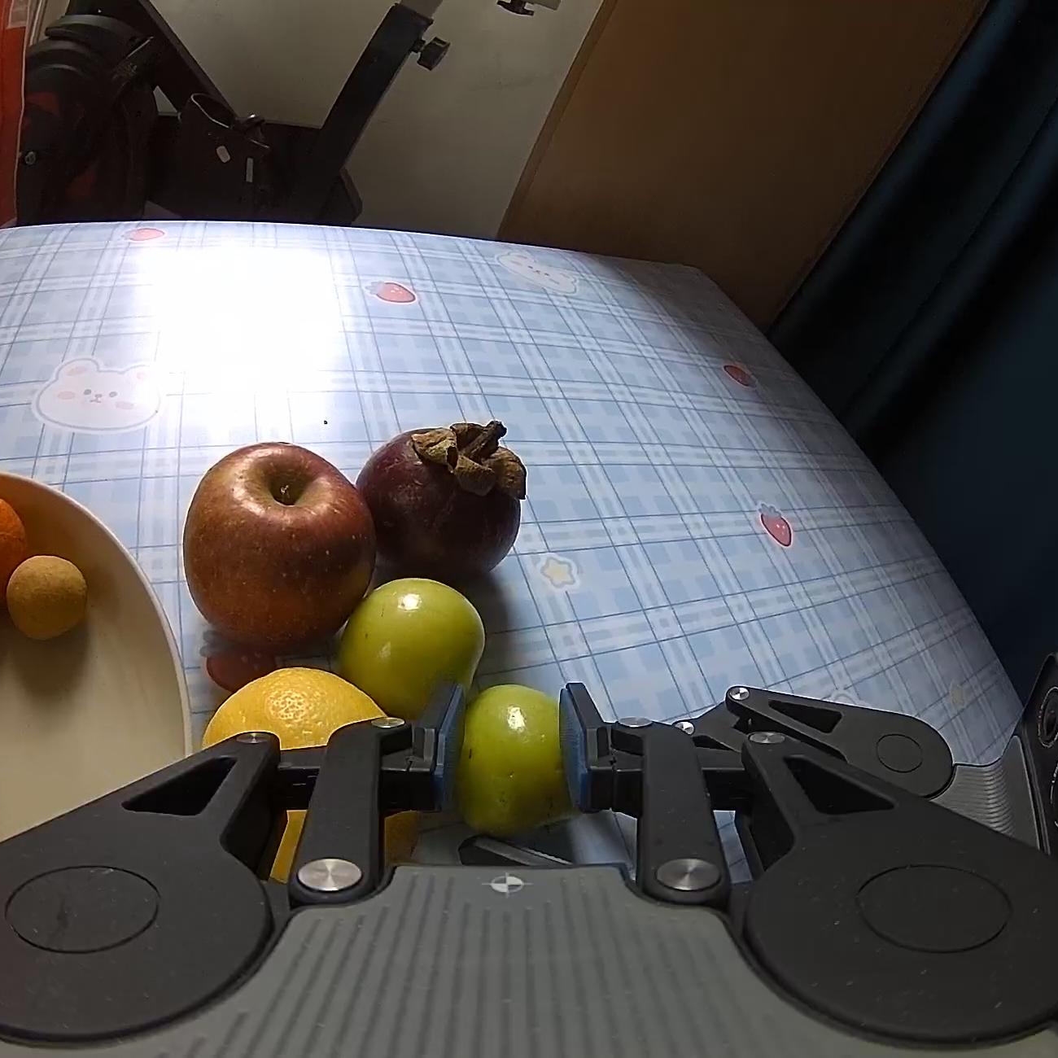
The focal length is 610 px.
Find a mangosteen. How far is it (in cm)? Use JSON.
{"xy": [444, 501], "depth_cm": 19.8}
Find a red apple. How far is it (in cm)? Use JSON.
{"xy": [277, 542], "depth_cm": 15.9}
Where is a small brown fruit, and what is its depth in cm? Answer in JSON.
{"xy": [45, 595], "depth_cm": 14.6}
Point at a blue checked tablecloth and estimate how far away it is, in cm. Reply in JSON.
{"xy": [644, 456], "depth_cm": 33.4}
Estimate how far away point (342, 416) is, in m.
0.27
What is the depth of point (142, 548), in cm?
19.7
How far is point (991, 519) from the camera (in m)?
0.40
